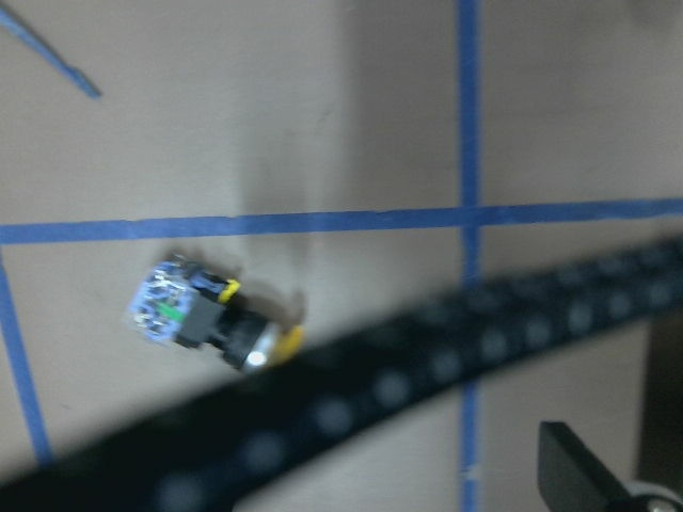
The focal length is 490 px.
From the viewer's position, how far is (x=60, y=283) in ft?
0.799

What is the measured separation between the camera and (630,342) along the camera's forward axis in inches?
10.33

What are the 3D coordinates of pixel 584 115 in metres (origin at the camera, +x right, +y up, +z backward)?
(0.112, 0.066, -0.230)

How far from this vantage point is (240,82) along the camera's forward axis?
0.223 m

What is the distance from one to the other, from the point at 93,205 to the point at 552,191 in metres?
0.219

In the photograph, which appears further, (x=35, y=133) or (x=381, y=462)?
(x=381, y=462)

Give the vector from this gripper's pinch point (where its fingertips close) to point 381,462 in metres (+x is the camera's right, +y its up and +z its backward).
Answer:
(0.008, -0.056, -0.114)

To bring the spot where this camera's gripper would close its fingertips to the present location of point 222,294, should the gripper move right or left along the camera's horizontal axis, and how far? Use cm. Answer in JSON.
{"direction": "left", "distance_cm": 7.2}

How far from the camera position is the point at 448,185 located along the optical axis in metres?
0.236

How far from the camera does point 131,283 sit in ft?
0.801

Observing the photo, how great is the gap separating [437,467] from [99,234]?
0.216 metres

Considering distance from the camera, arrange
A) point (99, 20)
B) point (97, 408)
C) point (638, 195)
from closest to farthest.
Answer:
point (99, 20), point (638, 195), point (97, 408)

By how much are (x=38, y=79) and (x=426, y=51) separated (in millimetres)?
174

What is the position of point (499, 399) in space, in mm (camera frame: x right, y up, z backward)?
(84, -76, -267)

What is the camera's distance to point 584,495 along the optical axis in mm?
117

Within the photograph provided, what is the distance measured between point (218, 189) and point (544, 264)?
0.542ft

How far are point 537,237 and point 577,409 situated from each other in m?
0.101

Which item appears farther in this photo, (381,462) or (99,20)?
(381,462)

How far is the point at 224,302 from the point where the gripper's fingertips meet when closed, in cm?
11.3

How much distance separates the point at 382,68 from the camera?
0.727 feet

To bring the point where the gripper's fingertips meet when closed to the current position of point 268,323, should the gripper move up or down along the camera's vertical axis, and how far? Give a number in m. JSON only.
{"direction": "up", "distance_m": 0.025}

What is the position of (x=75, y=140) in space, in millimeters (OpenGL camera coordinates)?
(-124, 54, -228)

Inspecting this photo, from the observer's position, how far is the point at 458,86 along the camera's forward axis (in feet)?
0.738

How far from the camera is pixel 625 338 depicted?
0.859ft

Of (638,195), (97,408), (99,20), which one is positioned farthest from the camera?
(97,408)

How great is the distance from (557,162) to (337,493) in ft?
0.692
